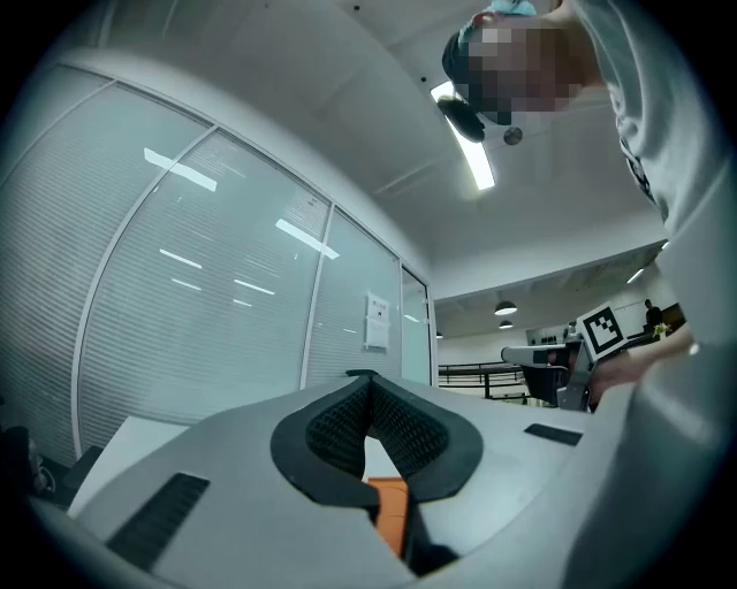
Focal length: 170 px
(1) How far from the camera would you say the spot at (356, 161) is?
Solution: Around 6.6 ft
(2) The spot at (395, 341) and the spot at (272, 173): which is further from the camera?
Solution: The spot at (395, 341)
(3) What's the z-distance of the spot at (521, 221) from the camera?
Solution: Around 8.4 ft
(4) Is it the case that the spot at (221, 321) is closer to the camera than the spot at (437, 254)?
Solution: Yes
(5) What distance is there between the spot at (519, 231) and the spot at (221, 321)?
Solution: Around 13.6 ft
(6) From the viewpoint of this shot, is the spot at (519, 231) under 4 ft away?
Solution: No
